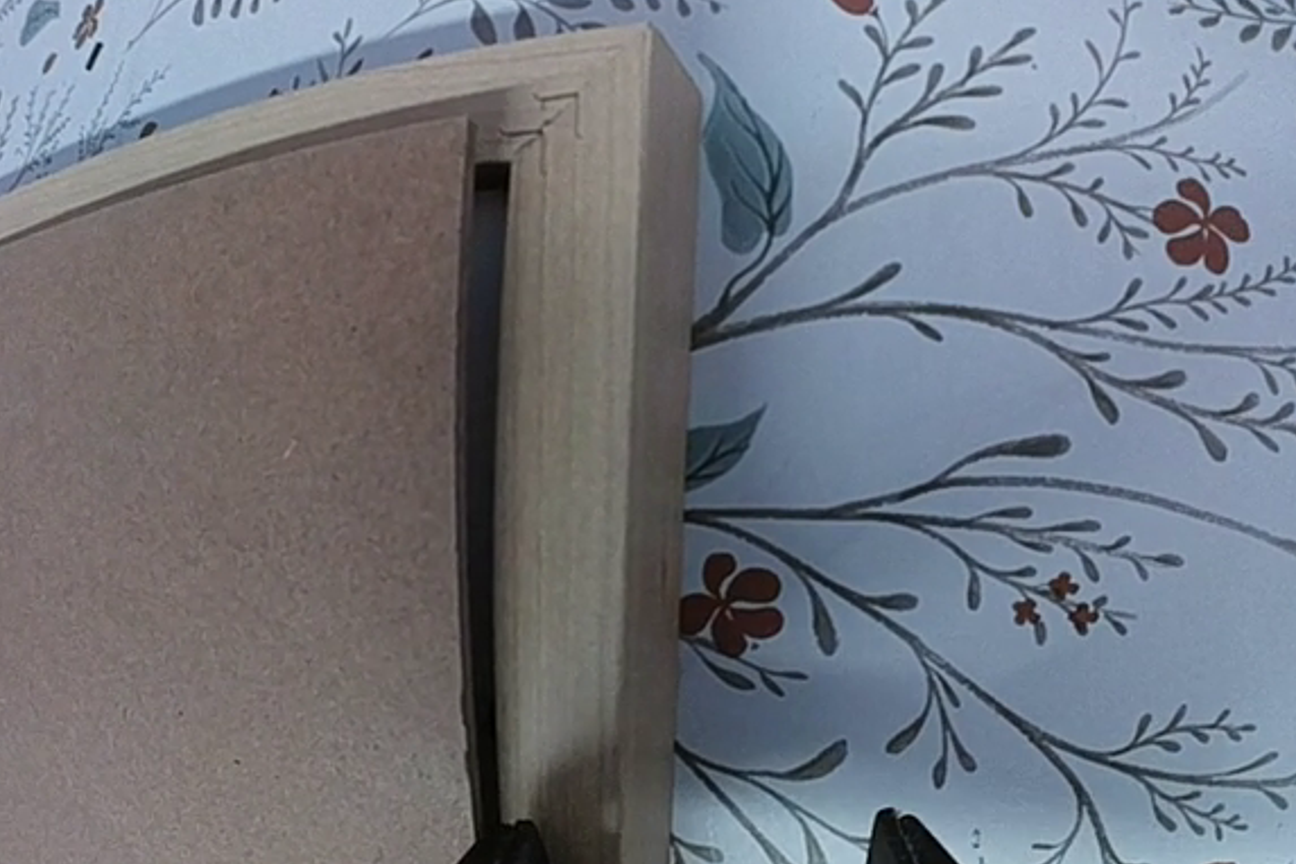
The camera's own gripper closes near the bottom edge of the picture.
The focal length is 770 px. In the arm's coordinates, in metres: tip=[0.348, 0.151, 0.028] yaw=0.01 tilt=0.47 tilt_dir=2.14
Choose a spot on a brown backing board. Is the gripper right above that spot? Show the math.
Brown backing board: pixel (218, 797)
Going straight down, the gripper lands at: (738, 788)
Gap right in the image: about -0.084 m
Gap up in the image: about -0.003 m
Image right, in the arm's axes = (cos(yaw), sin(yaw)) = (cos(0.01), sin(0.01)) = (1.000, 0.010)
Image up, in the arm's axes = (-sin(yaw), cos(yaw)) = (-0.010, 1.000)
Move = gap right * image right + gap up * image up = -0.084 * (1.000, 0.010) + (-0.003) * (-0.010, 1.000) = (-0.084, -0.004) m
New position = tip + move = (0.348, 0.151) + (-0.084, -0.004) = (0.264, 0.147) m
Length of the move = sqrt((-0.084)^2 + (-0.004)^2) = 0.084 m
Lined up (within 0.02 m)? 0.084 >= 0.02, so no
